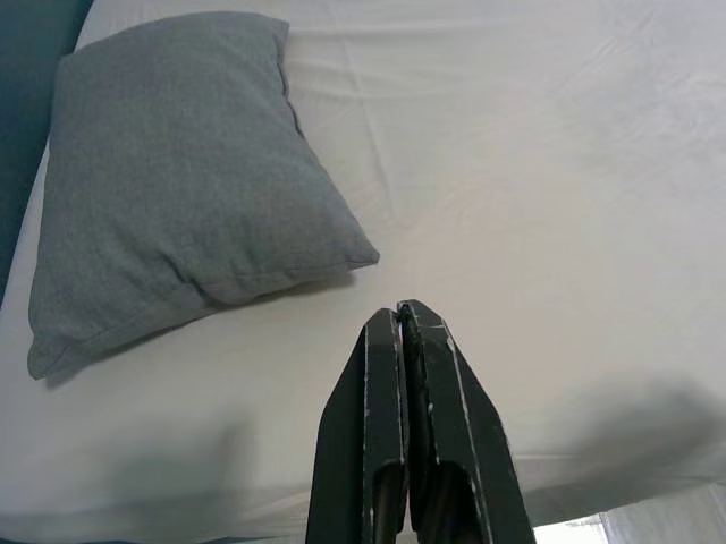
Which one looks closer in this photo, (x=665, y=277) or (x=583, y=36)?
(x=665, y=277)

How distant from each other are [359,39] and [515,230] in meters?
0.33

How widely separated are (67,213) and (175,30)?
221 mm

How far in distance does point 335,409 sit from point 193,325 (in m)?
0.36

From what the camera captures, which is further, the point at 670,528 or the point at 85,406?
the point at 670,528

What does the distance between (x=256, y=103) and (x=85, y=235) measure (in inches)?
6.79

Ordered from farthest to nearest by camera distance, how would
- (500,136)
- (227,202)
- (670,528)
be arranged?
1. (670,528)
2. (500,136)
3. (227,202)

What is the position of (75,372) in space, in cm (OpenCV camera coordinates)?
(-24.6, 8.6, 38.8)

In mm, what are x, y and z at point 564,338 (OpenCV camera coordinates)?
(143, 49, 329)

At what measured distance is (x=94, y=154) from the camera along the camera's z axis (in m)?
0.35

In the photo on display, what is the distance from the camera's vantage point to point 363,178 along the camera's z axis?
44.4 centimetres

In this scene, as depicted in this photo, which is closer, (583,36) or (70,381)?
(70,381)

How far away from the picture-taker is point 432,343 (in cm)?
8.3

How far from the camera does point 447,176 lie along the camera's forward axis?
0.42 m

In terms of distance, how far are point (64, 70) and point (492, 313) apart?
0.48 m

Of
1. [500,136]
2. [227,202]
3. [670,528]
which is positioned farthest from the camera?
[670,528]

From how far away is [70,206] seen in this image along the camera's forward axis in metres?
0.34

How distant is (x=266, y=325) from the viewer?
1.269 feet

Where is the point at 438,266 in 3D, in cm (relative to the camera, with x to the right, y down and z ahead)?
(6.1, -0.3, 38.6)

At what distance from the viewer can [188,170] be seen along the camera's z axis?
331mm

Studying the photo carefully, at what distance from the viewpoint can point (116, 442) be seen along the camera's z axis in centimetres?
35.8

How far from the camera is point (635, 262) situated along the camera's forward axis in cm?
34.3

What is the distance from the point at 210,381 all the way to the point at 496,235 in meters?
0.26
